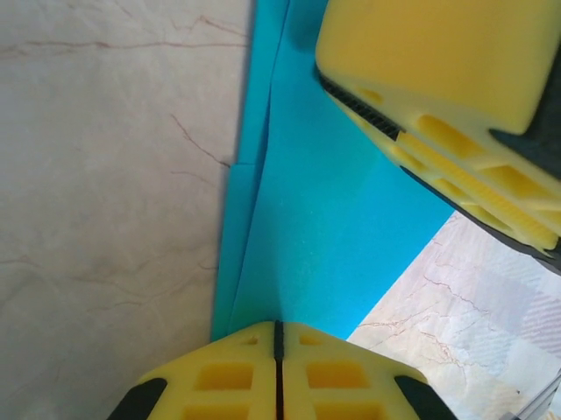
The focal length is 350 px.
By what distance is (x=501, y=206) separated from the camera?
6.6 cm

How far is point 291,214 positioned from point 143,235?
0.034m

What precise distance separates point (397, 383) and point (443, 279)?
104 mm

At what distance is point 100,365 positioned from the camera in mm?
67

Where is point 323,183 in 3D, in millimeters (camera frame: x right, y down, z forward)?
(12, -7, 85)

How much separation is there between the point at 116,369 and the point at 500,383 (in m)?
0.333

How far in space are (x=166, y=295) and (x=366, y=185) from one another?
5.8 centimetres

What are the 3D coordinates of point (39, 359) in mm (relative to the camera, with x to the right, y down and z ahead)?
(-41, 26, 60)

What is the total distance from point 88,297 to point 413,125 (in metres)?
0.063

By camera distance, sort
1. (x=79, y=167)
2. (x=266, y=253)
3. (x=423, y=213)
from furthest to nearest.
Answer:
(x=423, y=213), (x=266, y=253), (x=79, y=167)

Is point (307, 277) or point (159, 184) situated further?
point (307, 277)

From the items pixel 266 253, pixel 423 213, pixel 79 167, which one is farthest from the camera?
pixel 423 213

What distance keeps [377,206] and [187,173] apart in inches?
2.30

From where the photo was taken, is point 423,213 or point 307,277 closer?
point 307,277

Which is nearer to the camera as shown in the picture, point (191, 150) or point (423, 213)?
point (191, 150)

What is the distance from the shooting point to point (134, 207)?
0.061 m

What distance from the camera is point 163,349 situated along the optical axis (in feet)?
0.244

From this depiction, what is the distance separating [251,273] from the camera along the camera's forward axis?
8.1 centimetres

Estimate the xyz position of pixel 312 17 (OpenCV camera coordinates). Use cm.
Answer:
(0.7, -3.8, 6.7)

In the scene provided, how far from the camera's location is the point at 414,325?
14.7cm

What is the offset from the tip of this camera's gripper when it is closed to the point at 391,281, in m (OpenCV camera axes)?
(0.039, -0.011, 0.027)

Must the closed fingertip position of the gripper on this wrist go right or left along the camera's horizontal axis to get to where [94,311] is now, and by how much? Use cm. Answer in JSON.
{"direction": "left", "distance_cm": 3.4}

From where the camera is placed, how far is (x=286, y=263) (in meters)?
0.087

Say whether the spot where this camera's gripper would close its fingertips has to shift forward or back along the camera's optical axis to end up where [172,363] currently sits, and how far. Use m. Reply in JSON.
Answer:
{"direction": "back", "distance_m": 0.025}

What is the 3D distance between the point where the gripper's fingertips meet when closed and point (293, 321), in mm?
7

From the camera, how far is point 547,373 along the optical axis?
0.428 metres

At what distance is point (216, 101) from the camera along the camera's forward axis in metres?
0.064
